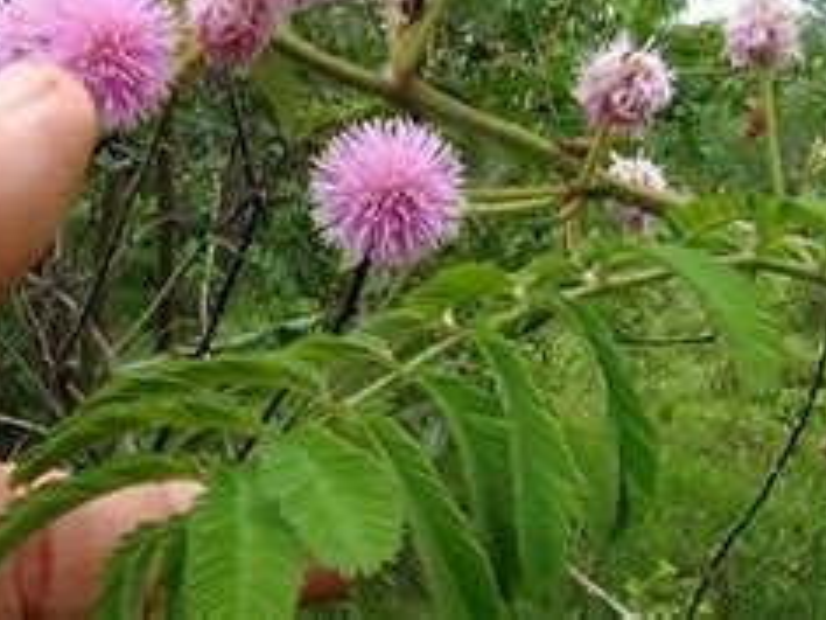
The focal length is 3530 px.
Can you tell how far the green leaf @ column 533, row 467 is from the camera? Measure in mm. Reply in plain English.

Relative to the camera, the green leaf @ column 533, row 467 sits at a depth of 499 mm.

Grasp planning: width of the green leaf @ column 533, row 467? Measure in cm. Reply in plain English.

The estimated width of the green leaf @ column 533, row 467 is 0.9 cm.

